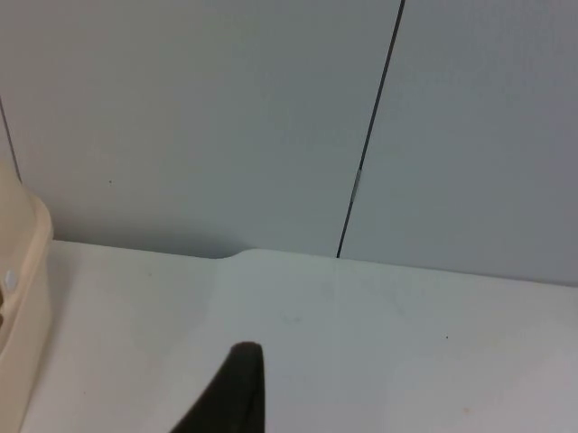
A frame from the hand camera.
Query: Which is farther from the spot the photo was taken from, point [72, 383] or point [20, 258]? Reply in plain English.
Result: When point [72, 383] and point [20, 258] are compared by camera distance, the farther is point [72, 383].
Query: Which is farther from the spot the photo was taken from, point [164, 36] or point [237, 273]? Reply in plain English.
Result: When point [164, 36] and point [237, 273] are compared by camera distance, the farther is point [237, 273].
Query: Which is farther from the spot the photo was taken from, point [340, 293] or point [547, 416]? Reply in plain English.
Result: When point [340, 293] and point [547, 416] are compared by camera distance, the farther is point [340, 293].
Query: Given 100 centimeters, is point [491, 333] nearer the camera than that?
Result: yes
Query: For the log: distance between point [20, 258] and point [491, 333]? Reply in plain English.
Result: The distance of point [20, 258] from point [491, 333] is about 52.0 centimeters.
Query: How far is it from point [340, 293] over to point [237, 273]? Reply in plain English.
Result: The 3D distance between point [340, 293] and point [237, 273] comes to 13.2 centimeters.
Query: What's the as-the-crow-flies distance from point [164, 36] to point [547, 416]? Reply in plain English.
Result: The distance from point [164, 36] to point [547, 416] is 54.6 centimeters.
